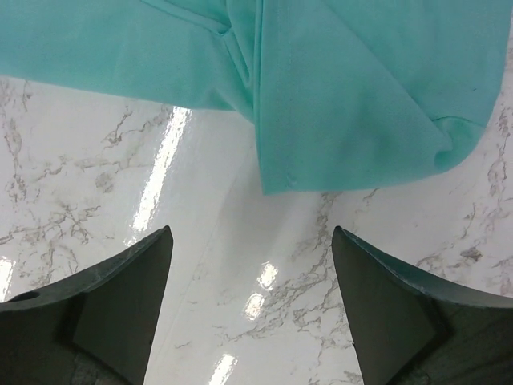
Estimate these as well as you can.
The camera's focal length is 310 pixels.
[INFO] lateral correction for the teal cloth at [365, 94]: right
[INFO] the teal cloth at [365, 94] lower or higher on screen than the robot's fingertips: higher
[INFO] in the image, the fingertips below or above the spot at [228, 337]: above
